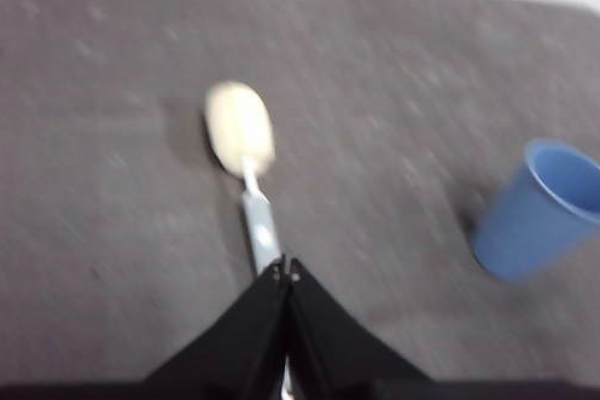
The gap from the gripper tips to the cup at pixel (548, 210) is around 13.0 in.
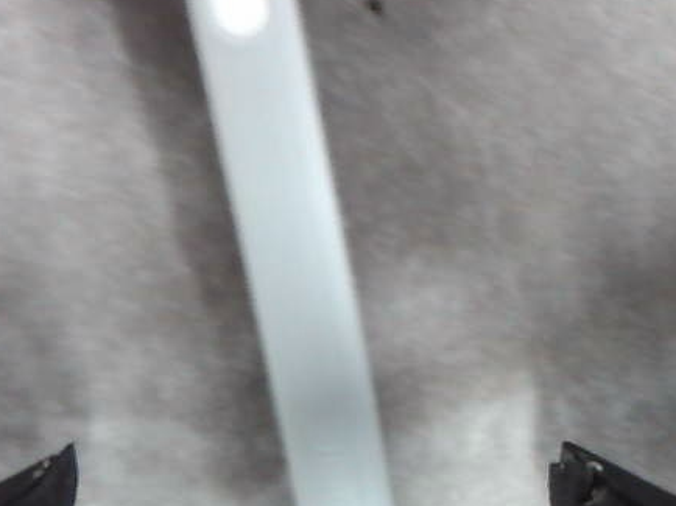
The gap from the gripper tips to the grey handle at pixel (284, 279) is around 1.4 in.
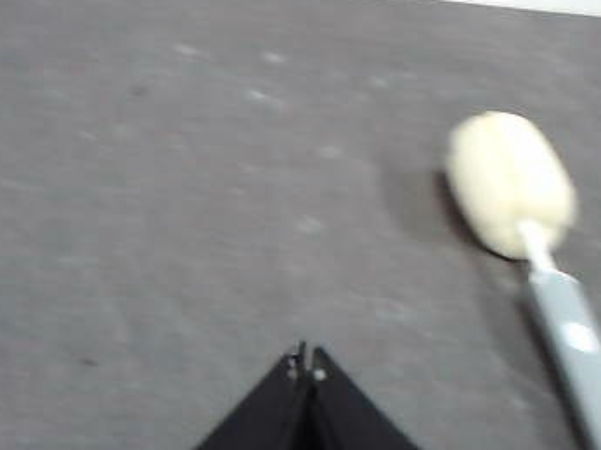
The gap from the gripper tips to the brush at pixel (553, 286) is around 9.2 in.
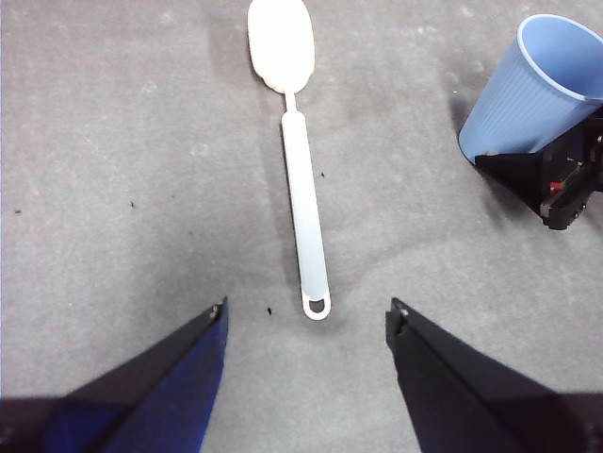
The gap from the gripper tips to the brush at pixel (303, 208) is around 7.2 in.
